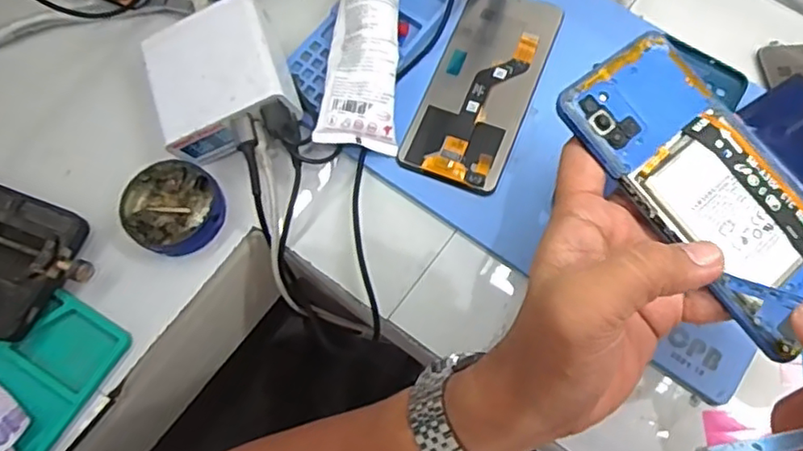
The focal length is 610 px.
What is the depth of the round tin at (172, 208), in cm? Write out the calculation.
Opposite edges: (119, 207), (226, 207)
Real size ≈ 7.1 cm
Size in pixels = 226 - 119 = 107 px
Distance = focal length × real size / size in pixels = 610 × 7.1 / 107 = 40.5 cm
